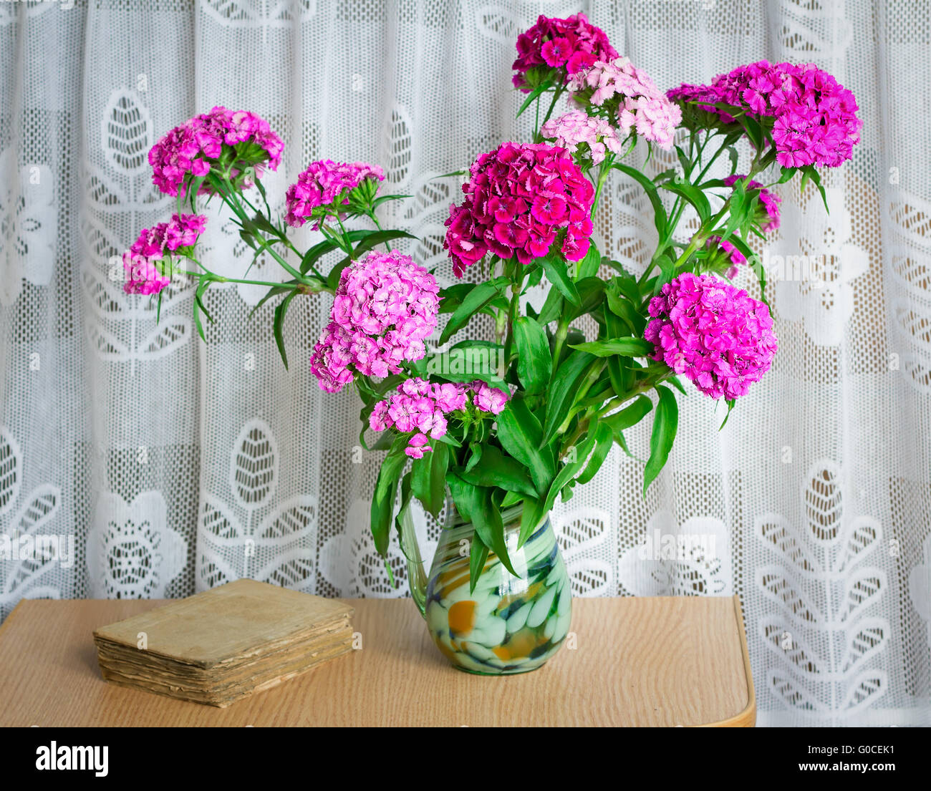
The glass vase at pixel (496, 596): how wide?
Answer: Close to 0.126 m.
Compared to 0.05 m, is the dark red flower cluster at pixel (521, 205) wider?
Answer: yes
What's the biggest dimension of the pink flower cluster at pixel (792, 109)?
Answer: Best guess, 0.123 m.
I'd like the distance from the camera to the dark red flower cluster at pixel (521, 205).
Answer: Around 0.832 m.
